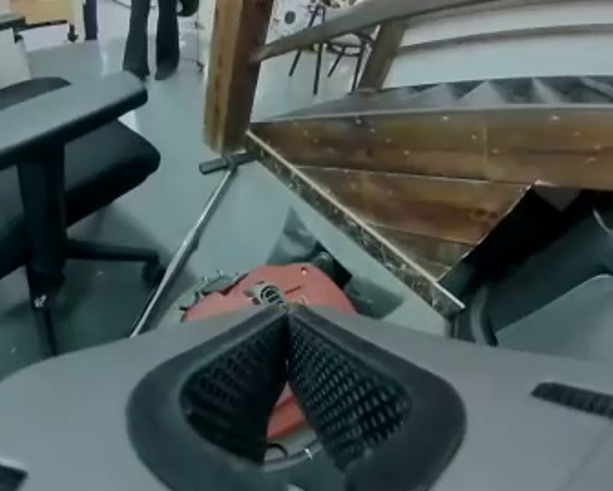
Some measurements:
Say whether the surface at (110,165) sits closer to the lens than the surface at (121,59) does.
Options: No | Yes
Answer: Yes
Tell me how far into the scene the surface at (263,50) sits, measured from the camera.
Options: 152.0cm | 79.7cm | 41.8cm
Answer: 79.7cm
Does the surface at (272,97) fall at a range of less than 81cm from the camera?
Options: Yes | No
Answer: No
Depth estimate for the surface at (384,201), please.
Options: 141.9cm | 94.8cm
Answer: 94.8cm
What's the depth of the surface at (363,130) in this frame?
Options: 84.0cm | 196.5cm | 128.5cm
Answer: 84.0cm
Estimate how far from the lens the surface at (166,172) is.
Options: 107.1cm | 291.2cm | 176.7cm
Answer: 107.1cm
